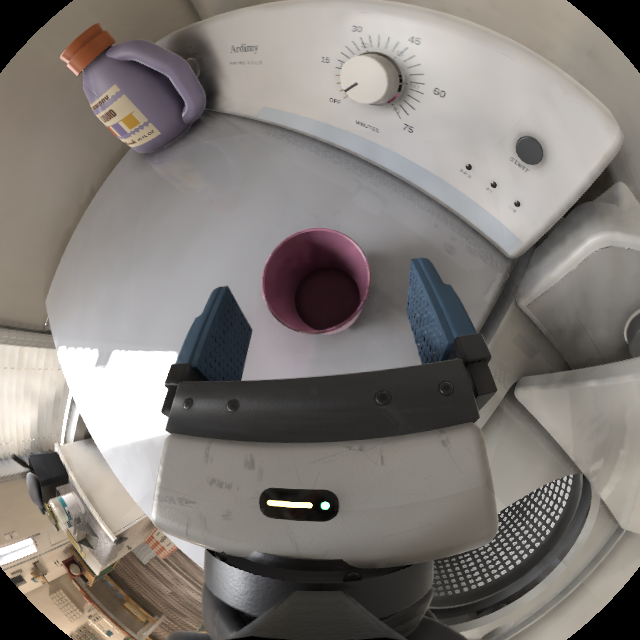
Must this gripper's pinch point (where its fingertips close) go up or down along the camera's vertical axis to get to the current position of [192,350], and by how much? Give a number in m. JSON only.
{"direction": "down", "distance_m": 0.025}

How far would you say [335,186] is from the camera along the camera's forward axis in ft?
0.718

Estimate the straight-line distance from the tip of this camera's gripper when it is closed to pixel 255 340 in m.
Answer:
0.104

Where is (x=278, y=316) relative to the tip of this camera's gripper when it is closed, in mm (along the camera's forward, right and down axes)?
(15, -26, 10)

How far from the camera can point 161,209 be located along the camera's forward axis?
0.257m

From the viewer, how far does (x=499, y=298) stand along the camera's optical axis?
0.202 m

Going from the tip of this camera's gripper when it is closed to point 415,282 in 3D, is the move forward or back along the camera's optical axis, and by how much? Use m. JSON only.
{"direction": "back", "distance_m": 0.023}

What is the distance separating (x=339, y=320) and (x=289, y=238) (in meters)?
0.081

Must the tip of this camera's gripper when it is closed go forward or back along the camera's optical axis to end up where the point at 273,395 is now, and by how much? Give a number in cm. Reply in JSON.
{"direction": "back", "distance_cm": 6.4}

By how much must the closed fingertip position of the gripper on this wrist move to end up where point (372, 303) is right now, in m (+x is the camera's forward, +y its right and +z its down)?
(0.069, 0.043, -0.002)

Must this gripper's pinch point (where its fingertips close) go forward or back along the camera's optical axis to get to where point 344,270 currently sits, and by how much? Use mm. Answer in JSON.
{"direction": "forward", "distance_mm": 72}

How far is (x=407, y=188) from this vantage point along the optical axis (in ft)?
0.680

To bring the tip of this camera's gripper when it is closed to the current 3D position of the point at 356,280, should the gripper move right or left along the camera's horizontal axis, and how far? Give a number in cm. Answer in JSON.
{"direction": "right", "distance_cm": 2.9}

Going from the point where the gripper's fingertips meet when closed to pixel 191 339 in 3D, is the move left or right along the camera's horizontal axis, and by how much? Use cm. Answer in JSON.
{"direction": "left", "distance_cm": 5.8}

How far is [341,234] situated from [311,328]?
3.21 inches

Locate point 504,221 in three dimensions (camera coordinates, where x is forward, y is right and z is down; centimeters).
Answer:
(15.6, 16.0, -8.5)

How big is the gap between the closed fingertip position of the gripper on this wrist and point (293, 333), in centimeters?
8.3

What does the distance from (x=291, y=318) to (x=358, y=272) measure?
0.059m

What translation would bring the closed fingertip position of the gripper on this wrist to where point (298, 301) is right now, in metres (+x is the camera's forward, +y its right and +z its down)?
(0.076, -0.019, -0.004)

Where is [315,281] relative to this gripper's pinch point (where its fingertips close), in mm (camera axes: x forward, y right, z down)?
(76, -5, -21)
